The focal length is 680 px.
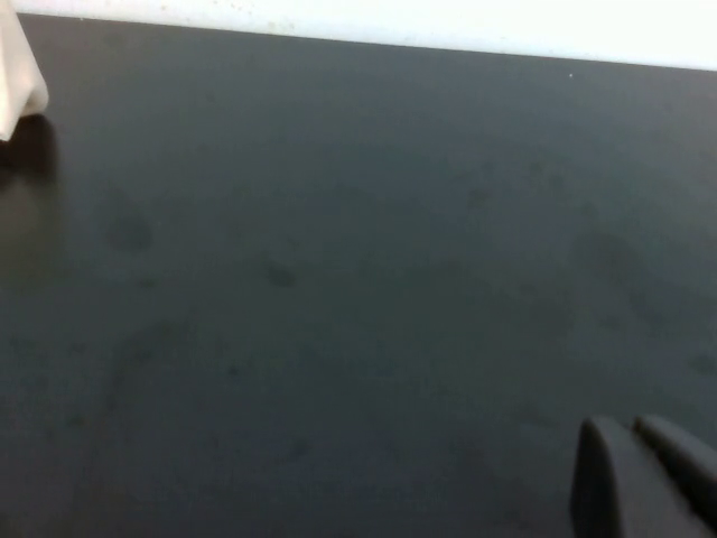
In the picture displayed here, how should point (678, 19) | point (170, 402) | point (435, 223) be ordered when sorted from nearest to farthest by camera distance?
1. point (170, 402)
2. point (435, 223)
3. point (678, 19)

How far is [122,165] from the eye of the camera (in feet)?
1.141

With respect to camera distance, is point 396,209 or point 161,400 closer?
point 161,400

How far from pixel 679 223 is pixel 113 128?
30.8 cm

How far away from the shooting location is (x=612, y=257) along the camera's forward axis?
337 millimetres

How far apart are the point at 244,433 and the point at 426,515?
2.69 inches

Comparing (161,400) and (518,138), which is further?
(518,138)

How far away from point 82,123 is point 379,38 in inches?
9.36

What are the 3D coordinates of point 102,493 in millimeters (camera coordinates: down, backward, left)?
(67, -217, 80)

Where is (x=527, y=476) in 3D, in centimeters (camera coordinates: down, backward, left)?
(6.7, -23.8, -5.9)

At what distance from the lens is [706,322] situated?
0.308m

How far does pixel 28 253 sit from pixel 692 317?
0.964 ft

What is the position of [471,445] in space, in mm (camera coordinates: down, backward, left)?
(58, -245, -41)

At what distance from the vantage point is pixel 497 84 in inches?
18.44

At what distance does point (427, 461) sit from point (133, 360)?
0.380 feet

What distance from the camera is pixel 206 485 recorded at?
22.3cm

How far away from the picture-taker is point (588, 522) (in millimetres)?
109

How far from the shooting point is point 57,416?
0.236 metres

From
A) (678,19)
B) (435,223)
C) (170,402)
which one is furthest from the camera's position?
(678,19)

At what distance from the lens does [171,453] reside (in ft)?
0.758

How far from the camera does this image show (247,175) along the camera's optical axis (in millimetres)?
354

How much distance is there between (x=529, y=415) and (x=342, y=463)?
2.96 inches

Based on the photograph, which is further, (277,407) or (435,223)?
(435,223)
